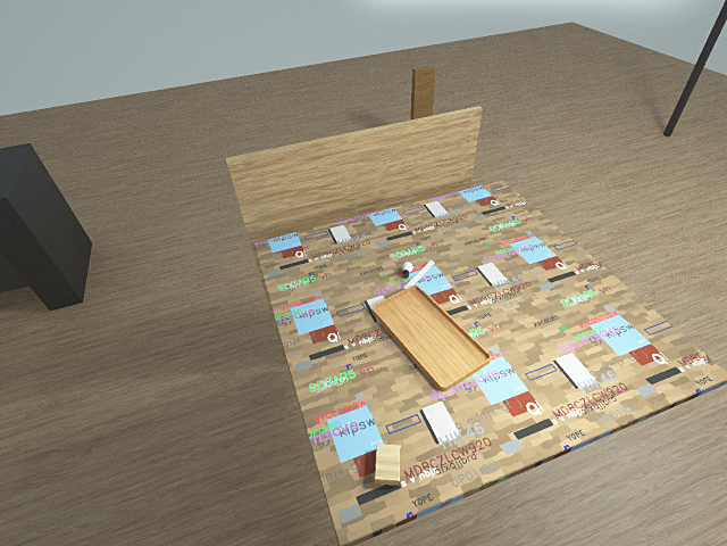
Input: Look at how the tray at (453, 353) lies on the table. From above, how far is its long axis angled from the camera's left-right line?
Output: about 58°
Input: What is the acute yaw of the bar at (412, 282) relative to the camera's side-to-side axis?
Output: about 51°
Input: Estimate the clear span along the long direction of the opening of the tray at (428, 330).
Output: about 0.264 metres
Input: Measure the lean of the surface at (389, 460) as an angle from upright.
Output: about 90°
